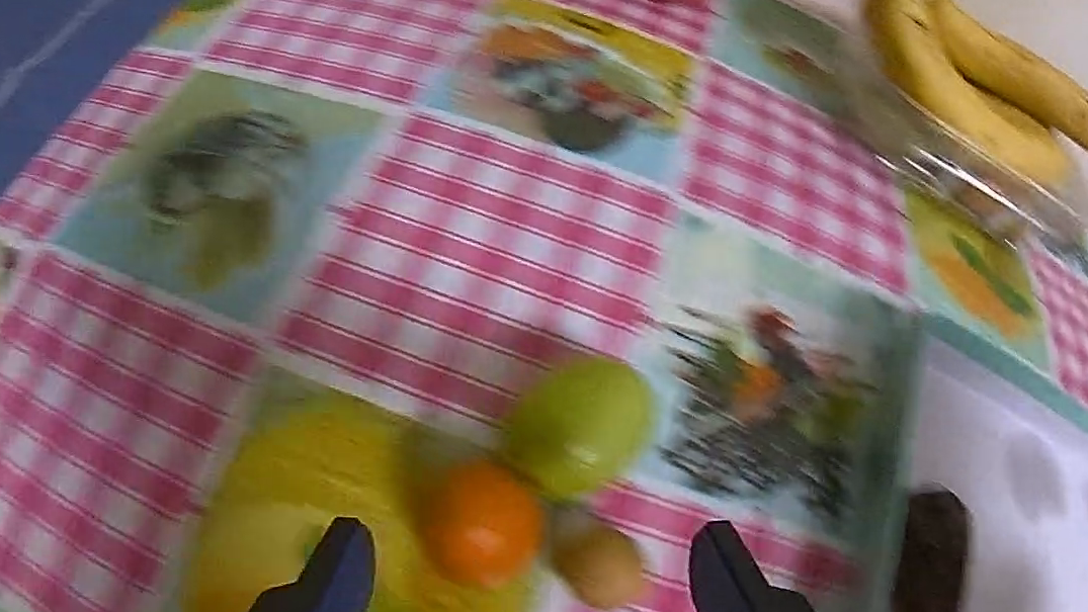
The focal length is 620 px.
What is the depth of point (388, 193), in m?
0.235
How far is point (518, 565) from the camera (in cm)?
16.9
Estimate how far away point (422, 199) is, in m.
0.237
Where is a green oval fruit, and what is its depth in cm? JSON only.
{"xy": [585, 421], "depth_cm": 17.4}
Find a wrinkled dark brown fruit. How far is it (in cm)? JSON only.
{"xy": [928, 590], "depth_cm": 17.4}
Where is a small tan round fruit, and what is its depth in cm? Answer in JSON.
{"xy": [602, 567], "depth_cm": 17.1}
